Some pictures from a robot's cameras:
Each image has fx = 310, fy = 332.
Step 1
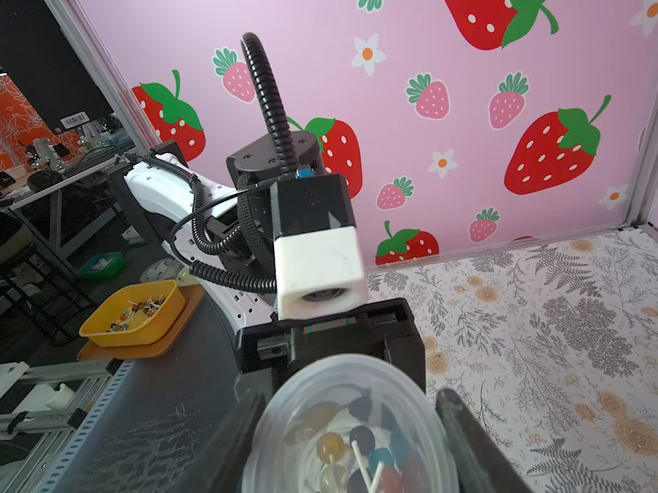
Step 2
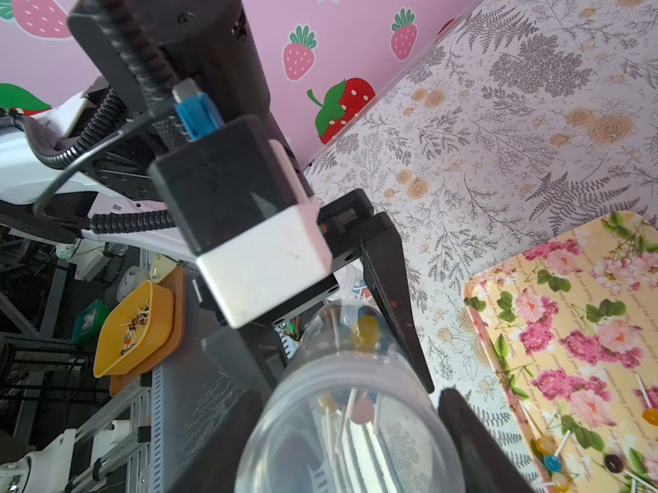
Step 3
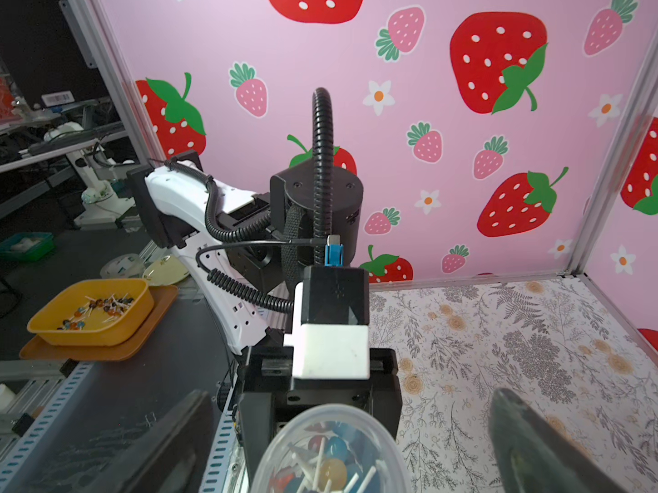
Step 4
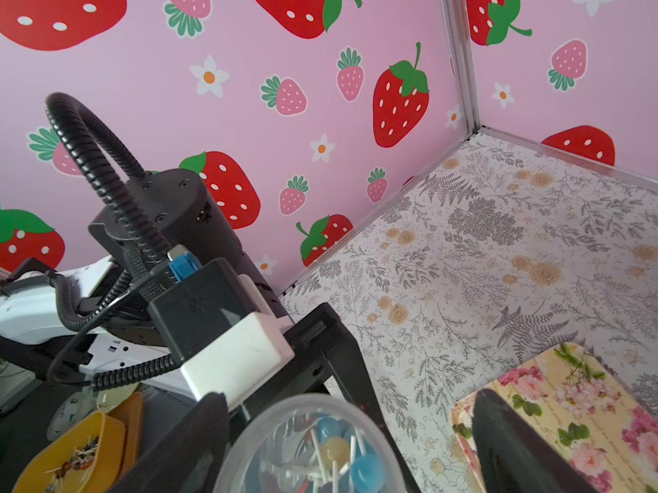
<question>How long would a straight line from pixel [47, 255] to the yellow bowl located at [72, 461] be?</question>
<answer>47.6 centimeters</answer>
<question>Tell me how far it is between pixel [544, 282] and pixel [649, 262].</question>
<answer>14.5 centimeters</answer>
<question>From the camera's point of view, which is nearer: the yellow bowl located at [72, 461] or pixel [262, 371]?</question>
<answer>pixel [262, 371]</answer>
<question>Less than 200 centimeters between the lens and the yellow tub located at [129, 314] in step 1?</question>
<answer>yes</answer>
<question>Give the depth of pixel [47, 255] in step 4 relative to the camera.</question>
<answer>59.6 centimeters</answer>
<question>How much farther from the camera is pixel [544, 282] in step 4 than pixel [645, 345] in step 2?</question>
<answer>20.8 centimeters</answer>
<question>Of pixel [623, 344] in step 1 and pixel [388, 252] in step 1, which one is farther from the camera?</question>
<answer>pixel [388, 252] in step 1</answer>
